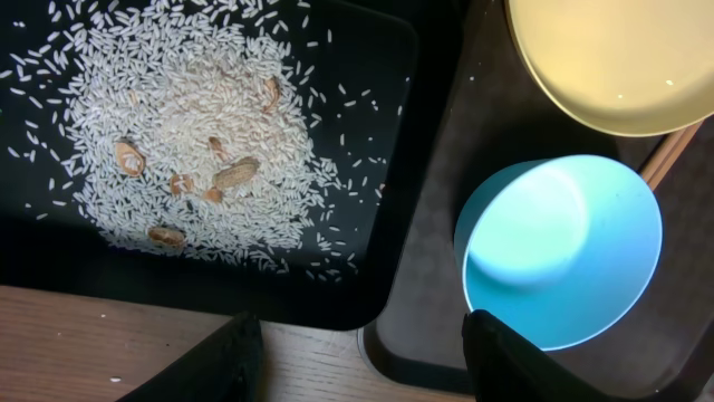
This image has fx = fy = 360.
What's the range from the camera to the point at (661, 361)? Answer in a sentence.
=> The distance between the lens and the point at (661, 361) is 297 mm.
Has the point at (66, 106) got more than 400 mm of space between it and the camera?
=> No.
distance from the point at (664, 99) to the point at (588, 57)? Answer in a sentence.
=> A straight line from the point at (664, 99) to the point at (588, 57) would be 61 mm long.
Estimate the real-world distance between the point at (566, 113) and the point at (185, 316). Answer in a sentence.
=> In the real scene, the point at (566, 113) and the point at (185, 316) are separated by 280 mm, point to point.
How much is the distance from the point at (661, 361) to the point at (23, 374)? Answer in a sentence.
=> Measured point to point, the point at (661, 361) and the point at (23, 374) are 474 mm apart.
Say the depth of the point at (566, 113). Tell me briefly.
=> The point at (566, 113) is at a depth of 229 mm.
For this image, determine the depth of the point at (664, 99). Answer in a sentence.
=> The point at (664, 99) lies at roughly 229 mm from the camera.
